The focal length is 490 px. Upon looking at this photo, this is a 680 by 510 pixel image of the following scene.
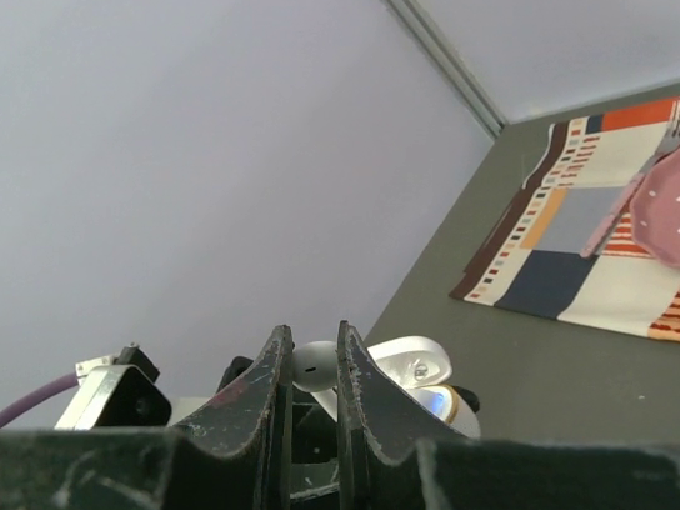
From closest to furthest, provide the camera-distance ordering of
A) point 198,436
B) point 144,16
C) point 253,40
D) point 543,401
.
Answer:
point 198,436 < point 543,401 < point 144,16 < point 253,40

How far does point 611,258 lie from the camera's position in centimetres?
50.7

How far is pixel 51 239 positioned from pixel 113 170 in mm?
114

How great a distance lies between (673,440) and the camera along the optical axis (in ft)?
1.177

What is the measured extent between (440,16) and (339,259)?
0.425 meters

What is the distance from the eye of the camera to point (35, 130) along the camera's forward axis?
1.922 feet

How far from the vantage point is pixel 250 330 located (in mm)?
717

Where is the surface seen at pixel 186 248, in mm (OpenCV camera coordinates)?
(-211, -9, 673)

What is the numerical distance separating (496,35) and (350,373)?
0.794m

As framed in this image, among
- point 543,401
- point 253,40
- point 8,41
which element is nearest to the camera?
point 543,401

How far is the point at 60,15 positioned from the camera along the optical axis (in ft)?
1.948

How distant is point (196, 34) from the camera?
0.669 meters

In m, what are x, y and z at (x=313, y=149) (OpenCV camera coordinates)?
(-0.041, -0.161, 0.753)

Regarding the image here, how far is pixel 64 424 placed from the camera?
0.206m

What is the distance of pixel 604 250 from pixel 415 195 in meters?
0.367

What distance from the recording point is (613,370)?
427 mm

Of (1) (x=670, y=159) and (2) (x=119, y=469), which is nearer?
(2) (x=119, y=469)

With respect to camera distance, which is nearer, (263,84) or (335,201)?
(263,84)

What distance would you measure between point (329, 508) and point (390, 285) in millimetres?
620

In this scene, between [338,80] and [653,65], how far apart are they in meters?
0.433

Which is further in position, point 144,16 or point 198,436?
point 144,16

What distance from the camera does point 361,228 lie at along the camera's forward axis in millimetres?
796

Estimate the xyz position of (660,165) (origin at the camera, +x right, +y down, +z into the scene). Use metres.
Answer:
(0.335, -0.093, 0.514)
